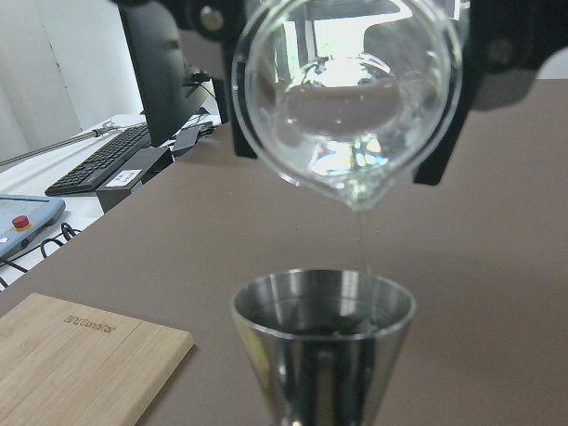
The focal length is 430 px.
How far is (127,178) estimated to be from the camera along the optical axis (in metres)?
0.953

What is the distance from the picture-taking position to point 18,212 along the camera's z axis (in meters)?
0.955

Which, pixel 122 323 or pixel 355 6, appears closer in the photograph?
pixel 355 6

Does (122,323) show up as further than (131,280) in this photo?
No

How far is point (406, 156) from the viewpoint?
107 millimetres

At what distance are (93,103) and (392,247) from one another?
2.152 metres

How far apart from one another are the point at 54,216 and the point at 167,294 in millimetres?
546

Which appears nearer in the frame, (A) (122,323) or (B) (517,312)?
(B) (517,312)

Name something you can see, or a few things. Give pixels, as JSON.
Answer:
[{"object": "glass beaker", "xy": [349, 94]}, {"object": "thin clear stream", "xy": [363, 242]}]

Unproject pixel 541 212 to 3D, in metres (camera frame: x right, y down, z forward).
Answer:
(0.351, -0.001, 0.587)

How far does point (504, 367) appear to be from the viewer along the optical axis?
0.385 metres

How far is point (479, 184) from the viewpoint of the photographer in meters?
0.672

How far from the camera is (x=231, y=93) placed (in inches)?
4.26

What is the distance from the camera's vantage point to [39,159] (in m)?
1.309

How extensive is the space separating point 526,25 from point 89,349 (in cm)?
46.9

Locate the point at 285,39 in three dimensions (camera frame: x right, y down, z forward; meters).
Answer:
(0.000, -0.042, 0.105)

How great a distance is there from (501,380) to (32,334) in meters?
0.477

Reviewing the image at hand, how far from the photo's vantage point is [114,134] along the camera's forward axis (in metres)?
1.422
